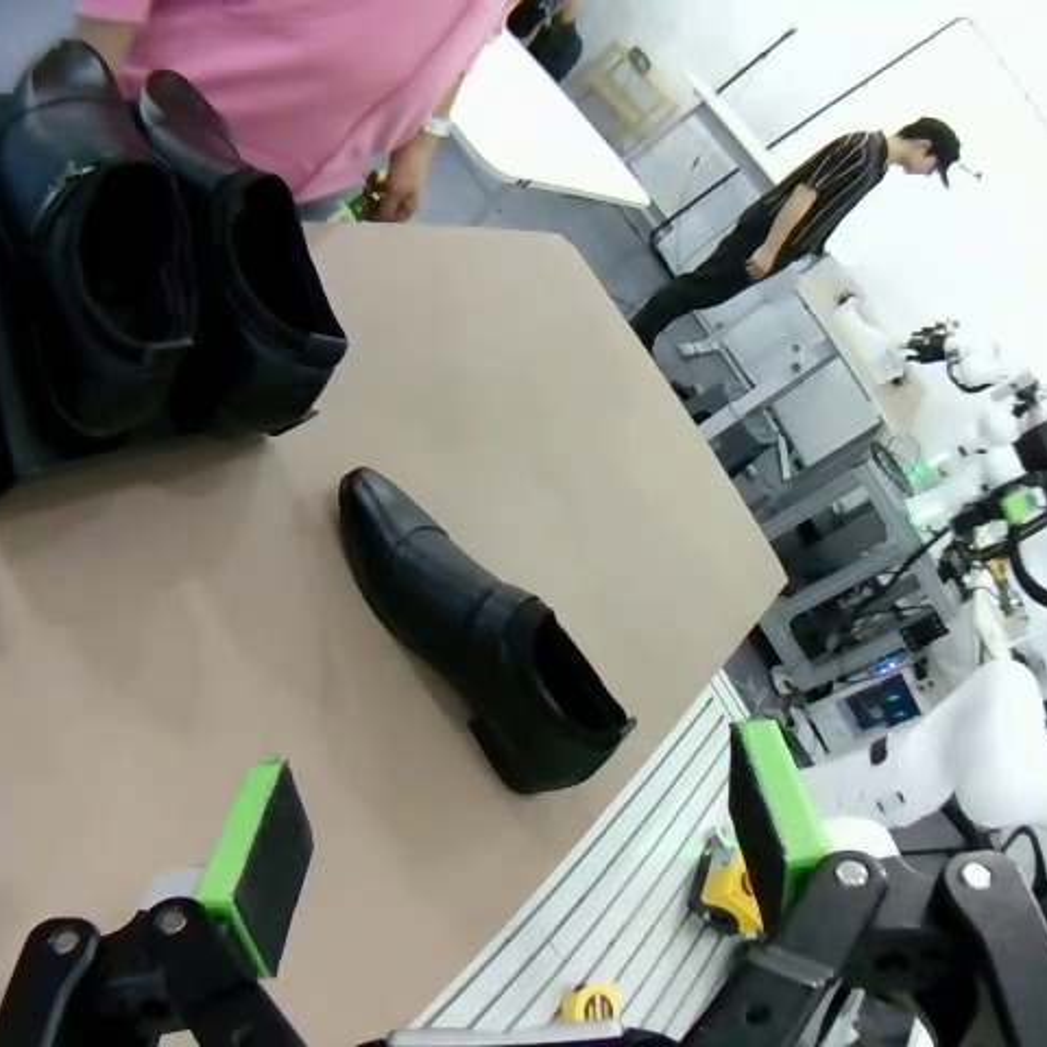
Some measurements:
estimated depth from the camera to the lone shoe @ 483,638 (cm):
51.3
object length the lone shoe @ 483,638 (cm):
27.0
